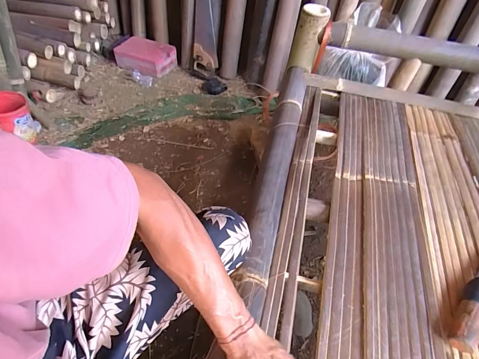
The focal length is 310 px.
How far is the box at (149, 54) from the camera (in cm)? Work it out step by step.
Endpoints: (113, 48), (176, 65)
Real span ≈ 32.8 cm
Apparent span = √((176 - 113)² + (65 - 48)²) = 65 px
Distance from the camera = focal length · real span / apparent span = 310 · 32.8 / 65 = 156.4 cm
